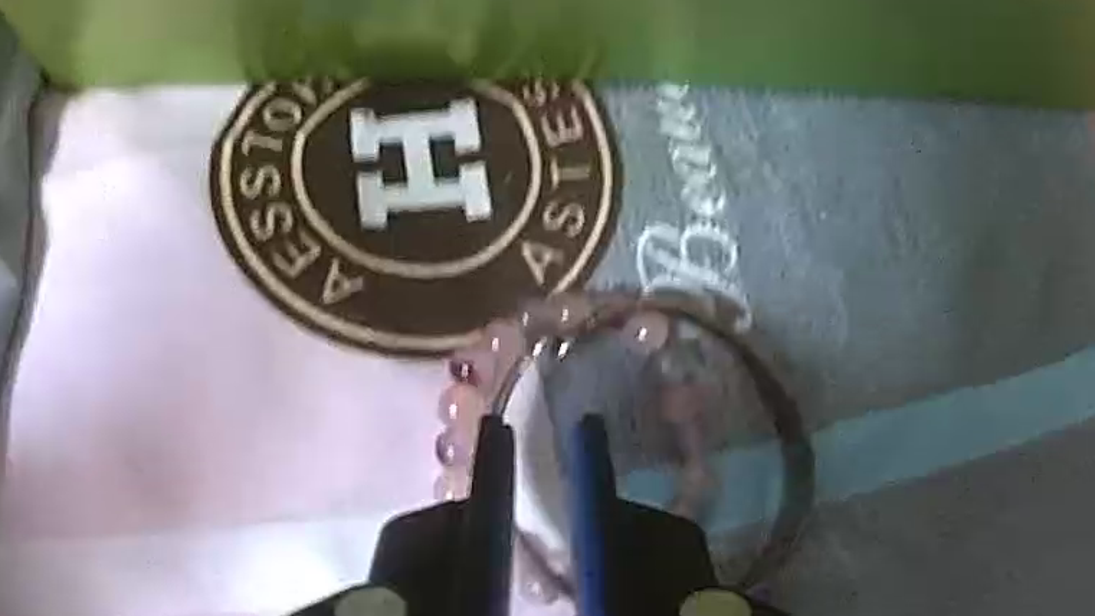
how wide is the brown round logo, more than 0.036 m?
1: No
2: Yes
Answer: 2
